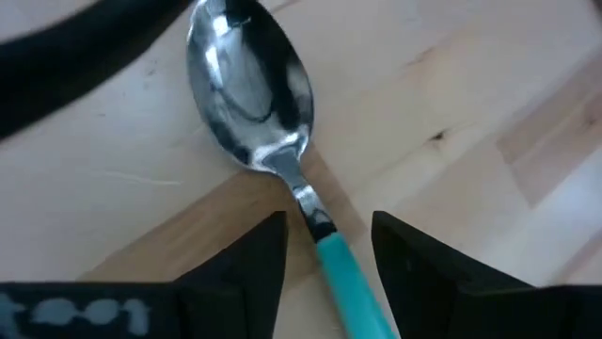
> What distance lies between the teal-handled spoon near (268,141) and the tips of the gripper, in mm?
around 37 mm
